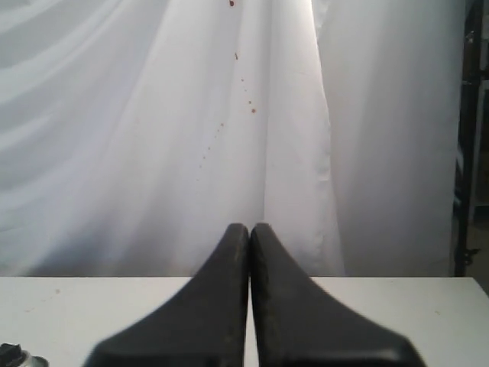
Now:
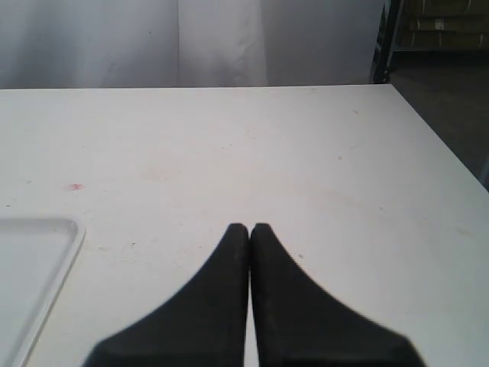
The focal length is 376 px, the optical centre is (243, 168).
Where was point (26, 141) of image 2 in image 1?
hidden
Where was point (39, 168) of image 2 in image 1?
out of view
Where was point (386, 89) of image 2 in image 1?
[472, 285]
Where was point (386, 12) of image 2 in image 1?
[457, 202]
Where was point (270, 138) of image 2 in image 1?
hidden
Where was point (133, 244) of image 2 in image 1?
out of view
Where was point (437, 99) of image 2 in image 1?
out of view
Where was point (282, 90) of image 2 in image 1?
[362, 284]
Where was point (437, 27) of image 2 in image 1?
out of view
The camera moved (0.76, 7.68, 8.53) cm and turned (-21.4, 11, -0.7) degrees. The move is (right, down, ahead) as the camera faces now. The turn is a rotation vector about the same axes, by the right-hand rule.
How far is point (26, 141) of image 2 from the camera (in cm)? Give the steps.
Same point in image 1: hidden, so can't triangulate
Depth by eye ~ 52.3 cm
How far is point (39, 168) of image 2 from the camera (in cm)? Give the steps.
Same point in image 1: out of view, so can't triangulate
Depth by eye ~ 46.7 cm
